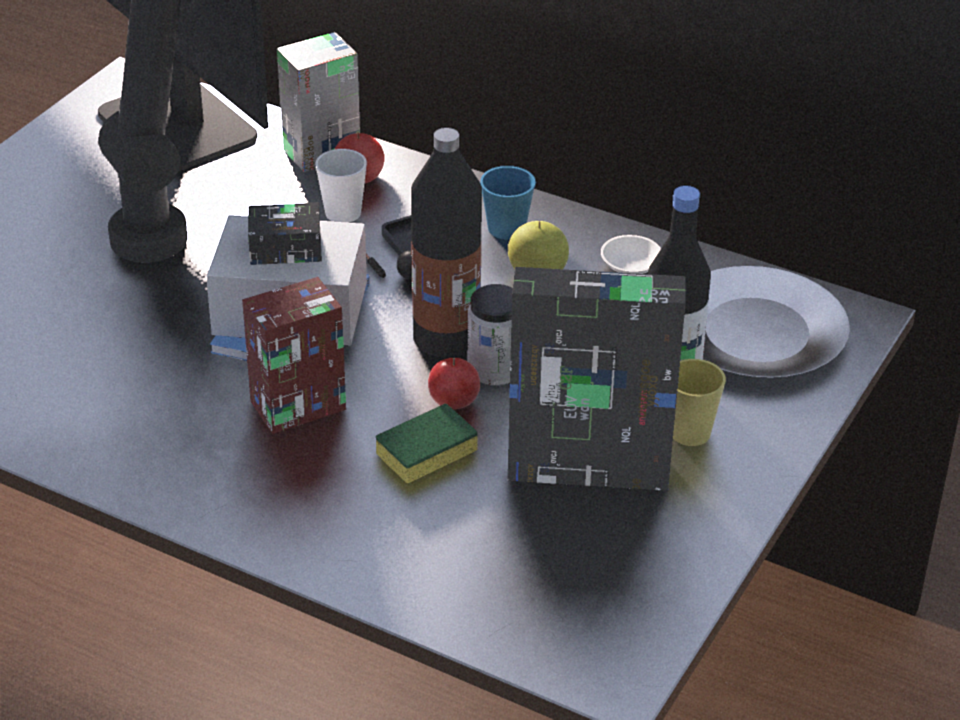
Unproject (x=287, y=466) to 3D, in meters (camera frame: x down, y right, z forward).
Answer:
(0.129, -0.232, 2.426)

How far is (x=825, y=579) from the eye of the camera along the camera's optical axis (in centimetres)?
355.3

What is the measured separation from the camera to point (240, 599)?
3512mm

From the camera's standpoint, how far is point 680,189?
7.746 feet

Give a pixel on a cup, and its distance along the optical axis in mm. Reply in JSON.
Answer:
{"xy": [697, 401], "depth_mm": 2405}

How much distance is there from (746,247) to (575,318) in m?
1.04

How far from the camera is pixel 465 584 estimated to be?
2275 mm

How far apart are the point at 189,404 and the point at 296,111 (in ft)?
1.81

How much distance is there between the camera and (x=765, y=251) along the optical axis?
3212mm

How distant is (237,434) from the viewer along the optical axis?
2.47 metres

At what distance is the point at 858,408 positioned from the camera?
2554 mm

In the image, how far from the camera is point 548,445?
2.37 meters

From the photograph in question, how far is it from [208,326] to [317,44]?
0.48 metres

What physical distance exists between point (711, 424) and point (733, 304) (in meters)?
0.28

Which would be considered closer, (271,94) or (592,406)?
(592,406)

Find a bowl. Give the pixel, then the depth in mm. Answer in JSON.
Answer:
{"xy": [629, 253], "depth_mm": 2765}

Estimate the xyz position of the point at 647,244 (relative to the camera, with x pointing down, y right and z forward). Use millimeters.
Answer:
(-159, 230, 2762)

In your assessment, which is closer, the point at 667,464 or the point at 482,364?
the point at 667,464
